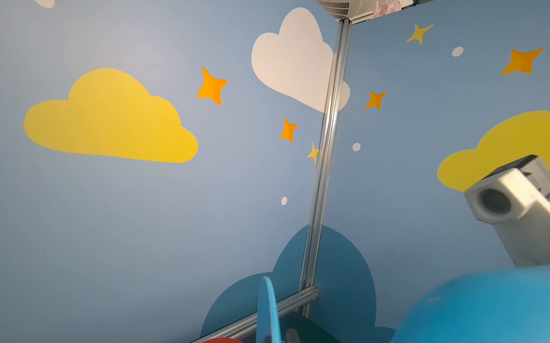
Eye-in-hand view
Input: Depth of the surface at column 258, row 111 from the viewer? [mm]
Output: 617
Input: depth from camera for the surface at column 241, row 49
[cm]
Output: 56.3
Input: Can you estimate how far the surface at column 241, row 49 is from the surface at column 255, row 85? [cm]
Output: 7.3
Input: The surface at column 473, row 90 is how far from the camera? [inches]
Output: 22.9
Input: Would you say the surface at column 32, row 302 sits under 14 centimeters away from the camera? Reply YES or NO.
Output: NO
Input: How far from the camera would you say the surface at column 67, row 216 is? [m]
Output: 0.370
